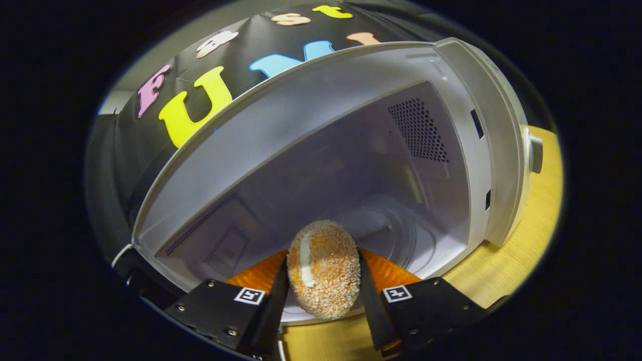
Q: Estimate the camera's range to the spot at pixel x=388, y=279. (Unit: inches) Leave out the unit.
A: 3.2
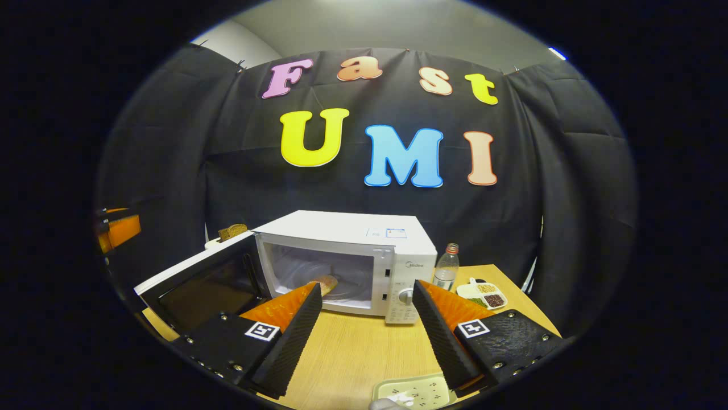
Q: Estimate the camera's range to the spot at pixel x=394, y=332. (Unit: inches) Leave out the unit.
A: 13.0
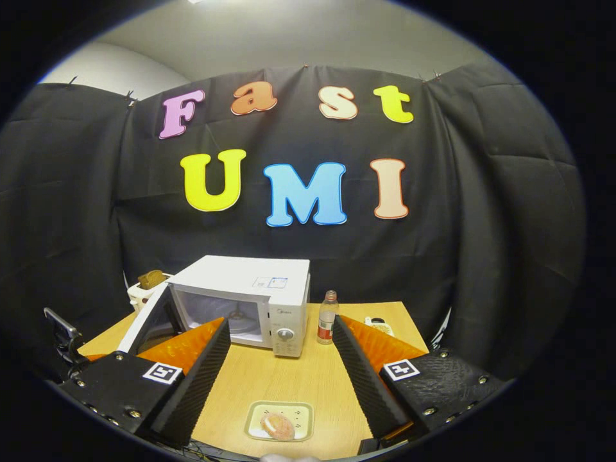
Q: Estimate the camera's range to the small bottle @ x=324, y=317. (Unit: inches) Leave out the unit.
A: 21.1
